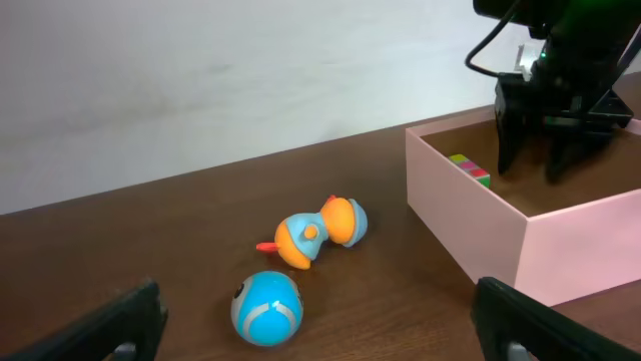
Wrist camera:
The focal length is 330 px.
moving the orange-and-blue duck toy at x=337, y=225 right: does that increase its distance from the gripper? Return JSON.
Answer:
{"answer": true}
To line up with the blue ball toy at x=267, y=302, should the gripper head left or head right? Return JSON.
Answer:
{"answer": "left"}
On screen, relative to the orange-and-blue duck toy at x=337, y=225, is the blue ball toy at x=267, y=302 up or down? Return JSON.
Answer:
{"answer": "down"}
